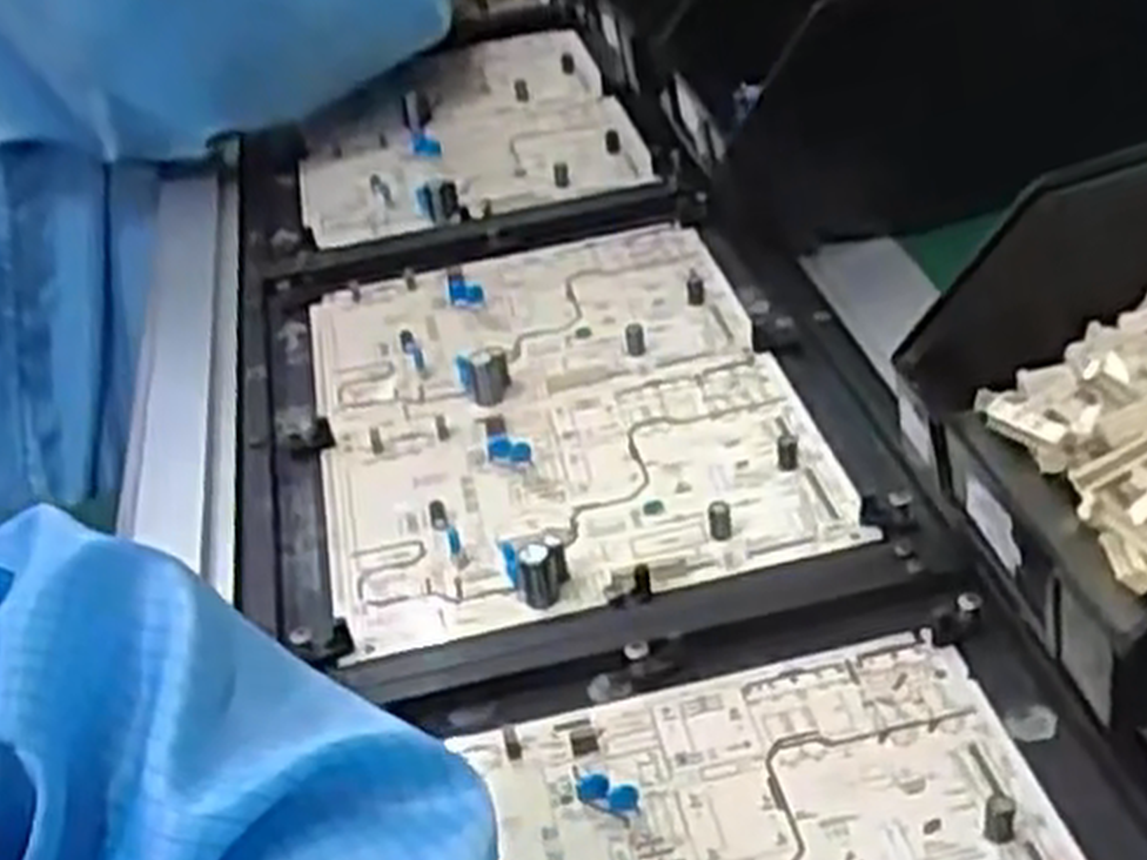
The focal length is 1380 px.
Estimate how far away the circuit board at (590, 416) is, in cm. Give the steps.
Edge pixels: (330, 615), (861, 497)
Actual size ≈ 23.3 cm
Size in the image = √((861 − 330)² + (615 − 497)²) = 544 px
Distance from the camera = focal length × actual size ÷ size in the image = 1380 × 23.3 ÷ 544 = 59.1 cm
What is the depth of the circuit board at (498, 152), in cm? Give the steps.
Edge pixels: (297, 173), (622, 104)
Actual size ≈ 20.1 cm
Size in the image = √((622 − 297)² + (173 − 104)²) = 332 px
Distance from the camera = focal length × actual size ÷ size in the image = 1380 × 20.1 ÷ 332 = 83.5 cm
